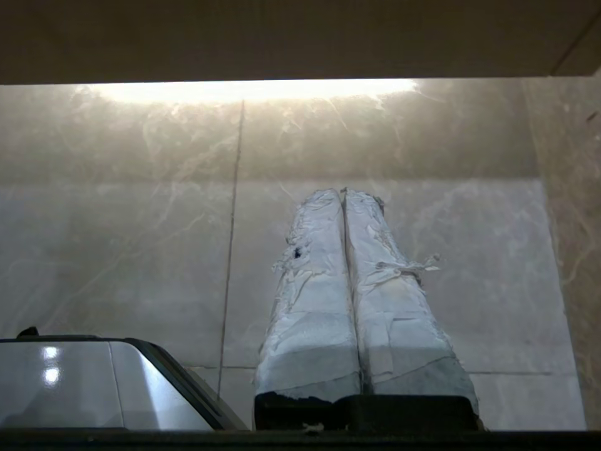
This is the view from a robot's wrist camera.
* **point <264, 36> depth estimate:** 492 millimeters
* **farther item, point <190, 53> vs point <158, 367>:** Point <190, 53>
* **farther item, point <148, 36> vs point <54, 176>:** Point <54, 176>
* **point <69, 326> range from camera:** 663 millimeters
* **distance from camera to point <203, 368>:** 632 millimeters
* **direct distance point <264, 36>–point <69, 326>:** 551 millimeters
